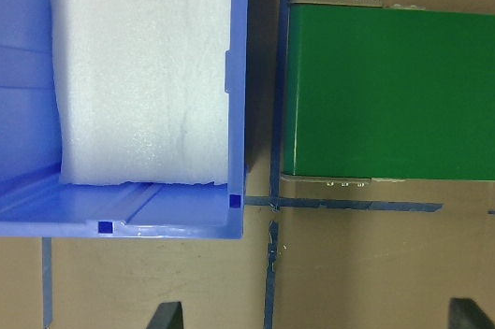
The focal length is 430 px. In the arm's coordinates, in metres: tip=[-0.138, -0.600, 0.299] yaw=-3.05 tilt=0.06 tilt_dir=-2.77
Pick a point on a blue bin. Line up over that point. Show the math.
Blue bin: pixel (23, 200)
Going straight down, the gripper lands at: (276, 181)
Gap right in the picture ≈ -0.215 m
Gap up in the picture ≈ 0.006 m (measured parallel to the ground, though from here the point appears below the landing spot)
Picture right, in the arm's axes = (cos(yaw), sin(yaw)) = (cos(-3.05), sin(-3.05)) = (-0.996, -0.091)
Picture up, in the arm's axes = (-sin(yaw), cos(yaw)) = (0.091, -0.996)
Move = gap right * picture right + gap up * picture up = -0.215 * (-0.996, -0.091) + 0.006 * (0.091, -0.996) = (0.215, 0.014) m
Target = tip + move = (-0.138, -0.600) + (0.215, 0.014) = (0.077, -0.586) m
Length of the move = sqrt(0.215^2 + 0.014^2) = 0.215 m
Lined up already (within 0.02 m)? 0.215 >= 0.02, so no
